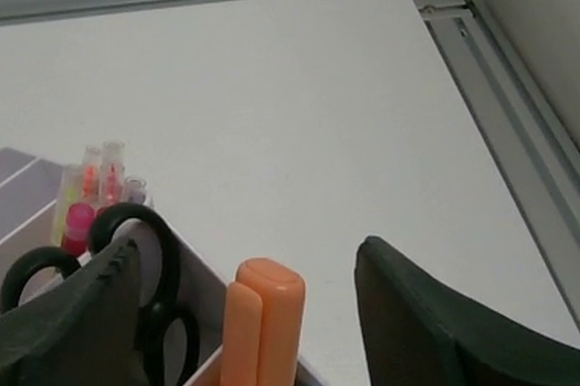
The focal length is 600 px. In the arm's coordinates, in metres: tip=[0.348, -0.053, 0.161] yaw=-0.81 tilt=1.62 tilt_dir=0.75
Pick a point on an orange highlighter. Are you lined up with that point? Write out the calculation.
Orange highlighter: pixel (266, 296)
Where the gripper would land if it went straight down: (257, 306)
Gap right in the image ~ 0.002 m
Gap up in the image ~ 0.002 m
Image right, in the arm's axes = (cos(yaw), sin(yaw)) = (cos(-0.81), sin(-0.81)) = (0.689, -0.724)
Image up, in the arm's axes = (-sin(yaw), cos(yaw)) = (0.724, 0.689)
Move = gap right * image right + gap up * image up = 0.002 * (0.689, -0.724) + 0.002 * (0.724, 0.689) = (0.003, 0.000) m
Target = tip + move = (0.348, -0.053) + (0.003, 0.000) = (0.351, -0.053) m
Distance to move = sqrt(0.003**2 + 0.000**2) = 0.003 m
Lined up (within 0.02 m)? 0.003 < 0.02, so yes
